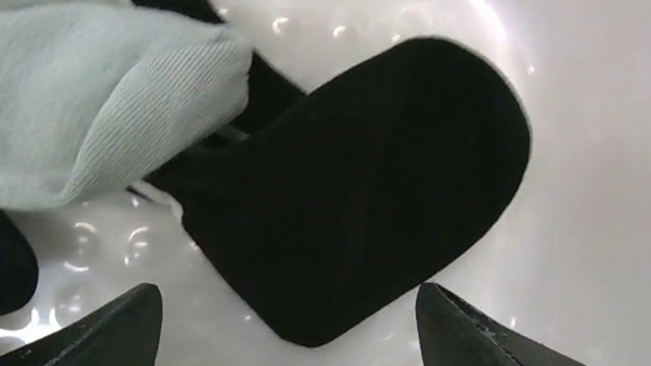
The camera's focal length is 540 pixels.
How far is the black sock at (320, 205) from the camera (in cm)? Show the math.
True span ≈ 9.3 cm
Edges: (219, 271), (506, 86)
Span in pixels = sqrt((506 - 219)^2 + (271 - 86)^2) = 341 px
Depth = focal length * true span / span in pixels = 540 * 9.3 / 341 = 14.7 cm
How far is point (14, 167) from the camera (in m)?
0.103
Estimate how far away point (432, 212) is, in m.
0.153
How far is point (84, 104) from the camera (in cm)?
10.5
